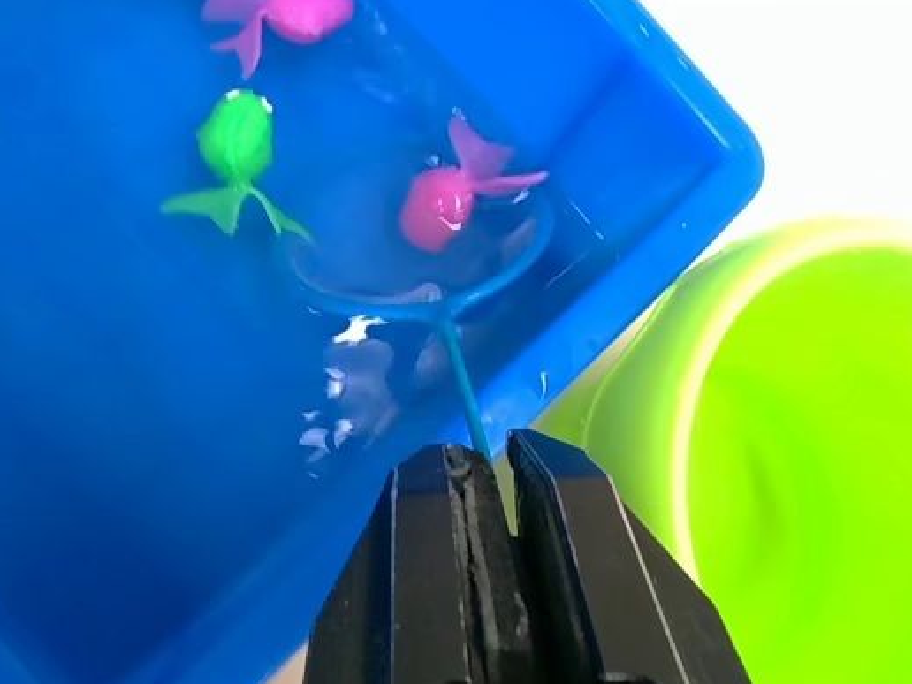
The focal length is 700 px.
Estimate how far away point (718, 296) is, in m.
0.124
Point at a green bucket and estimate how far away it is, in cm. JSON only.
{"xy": [826, 525], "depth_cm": 18.7}
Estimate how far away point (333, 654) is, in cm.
6.0
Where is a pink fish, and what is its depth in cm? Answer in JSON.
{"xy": [448, 197], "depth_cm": 18.1}
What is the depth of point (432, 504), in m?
0.072
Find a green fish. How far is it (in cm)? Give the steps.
Position in the image: (234, 142)
Edges: (230, 234), (272, 110)
Size in the image = sqrt((272 - 230)^2 + (234 - 110)^2) = 131 px
True size: about 3.3 cm
Depth = focal length * true size / size in the image = 700 * 3.3 / 131 = 17.6 cm
